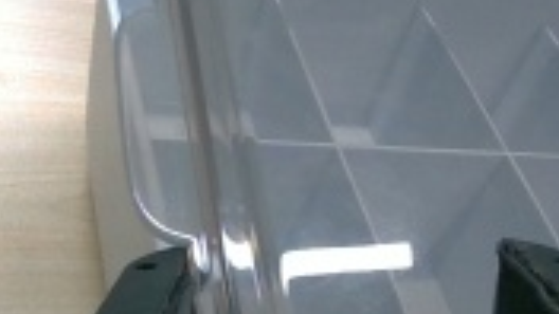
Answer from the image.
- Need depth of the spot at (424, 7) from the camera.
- ~24.5 centimetres
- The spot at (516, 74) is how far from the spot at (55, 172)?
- ~16.7 centimetres
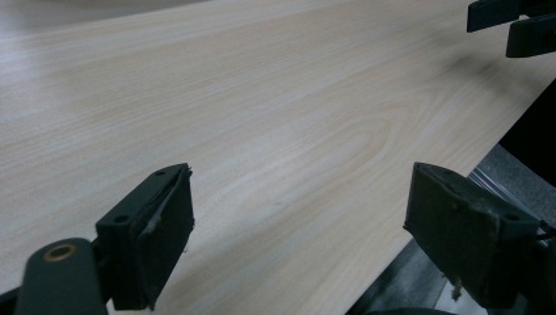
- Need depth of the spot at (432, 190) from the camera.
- ~8.2 centimetres
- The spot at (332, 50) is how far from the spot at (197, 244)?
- ~19.1 centimetres
